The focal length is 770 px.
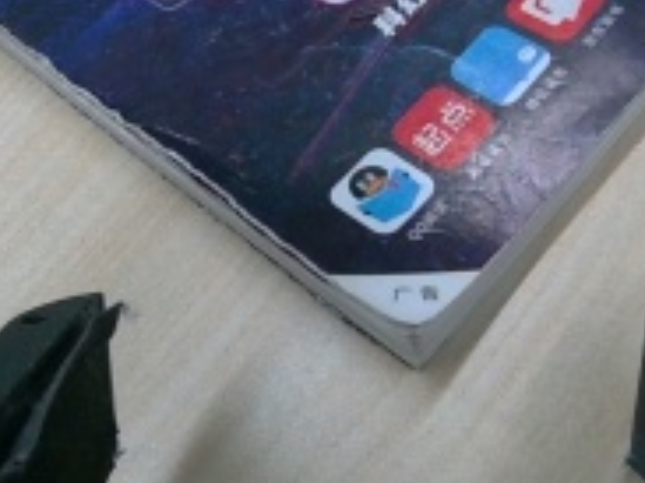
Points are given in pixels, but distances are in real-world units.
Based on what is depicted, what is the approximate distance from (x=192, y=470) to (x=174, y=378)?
0.015m

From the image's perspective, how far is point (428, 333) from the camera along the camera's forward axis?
106 mm

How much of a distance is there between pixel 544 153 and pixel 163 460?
0.243ft

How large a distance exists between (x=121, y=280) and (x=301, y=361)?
0.035 m

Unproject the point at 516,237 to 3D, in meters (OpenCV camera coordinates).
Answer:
(0.028, 0.000, 0.112)

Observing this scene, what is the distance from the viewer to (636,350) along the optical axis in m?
0.109

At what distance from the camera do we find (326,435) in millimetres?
112

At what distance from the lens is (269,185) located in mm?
121

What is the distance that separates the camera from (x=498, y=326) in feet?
0.375

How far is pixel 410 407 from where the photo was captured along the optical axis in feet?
0.366

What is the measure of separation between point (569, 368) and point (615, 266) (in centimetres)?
1.8

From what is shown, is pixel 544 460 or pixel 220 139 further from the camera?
pixel 220 139

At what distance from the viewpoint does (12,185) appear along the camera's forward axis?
14.2 centimetres

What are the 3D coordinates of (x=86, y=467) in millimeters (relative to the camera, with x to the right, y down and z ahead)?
(-25, 24, 81)

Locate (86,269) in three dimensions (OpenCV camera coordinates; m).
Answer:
(-0.041, 0.005, 0.131)

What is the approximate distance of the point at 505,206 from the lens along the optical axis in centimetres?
11.3

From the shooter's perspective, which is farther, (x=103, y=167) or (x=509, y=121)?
(x=103, y=167)

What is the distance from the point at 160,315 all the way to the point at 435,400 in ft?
0.153

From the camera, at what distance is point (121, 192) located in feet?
0.449

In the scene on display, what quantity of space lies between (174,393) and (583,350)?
0.062 m
